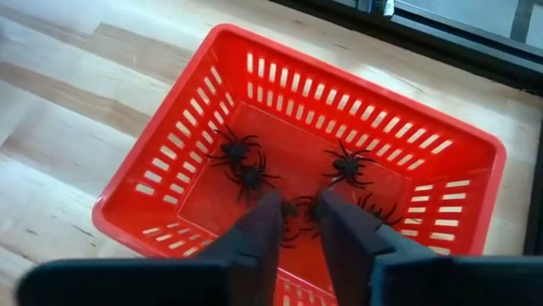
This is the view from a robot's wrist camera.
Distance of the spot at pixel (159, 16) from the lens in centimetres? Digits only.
21.4
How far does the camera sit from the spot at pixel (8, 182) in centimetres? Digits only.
17.5
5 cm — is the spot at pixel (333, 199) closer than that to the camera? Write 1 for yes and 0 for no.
0
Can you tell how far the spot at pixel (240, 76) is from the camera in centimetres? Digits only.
16.7
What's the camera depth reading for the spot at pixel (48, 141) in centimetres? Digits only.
18.3
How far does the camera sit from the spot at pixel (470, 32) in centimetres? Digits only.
19.3
